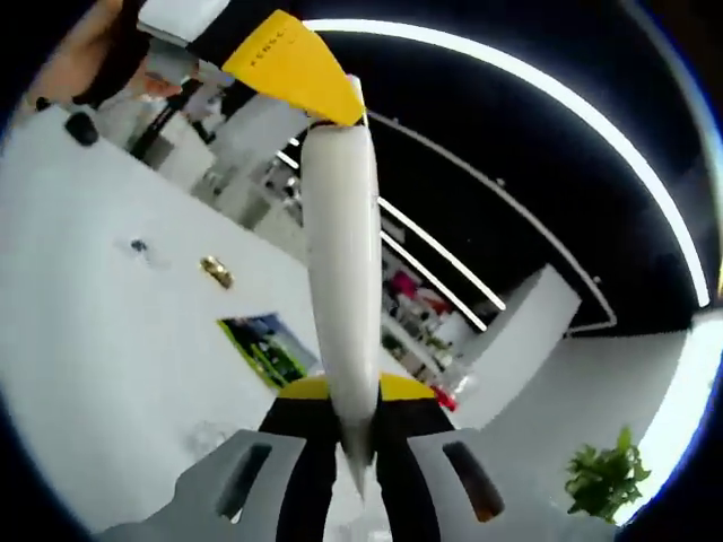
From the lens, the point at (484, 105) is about 1.67 meters away.
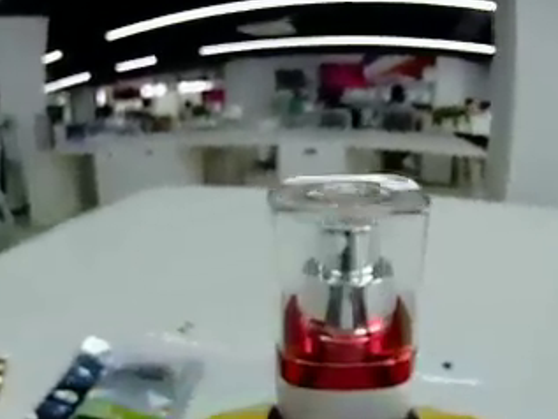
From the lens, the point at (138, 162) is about 2.64 meters away.
